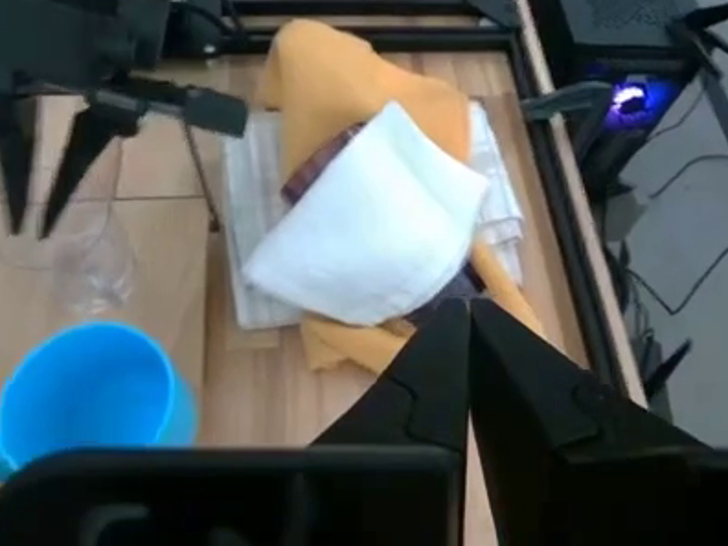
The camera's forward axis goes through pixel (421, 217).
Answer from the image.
If the gripper had to move its fingertip point to the light-blue mug, what x, y, z displacement in cm along the camera axes (x right, y down, z forward) would that be?

(-21.3, 9.2, 26.9)

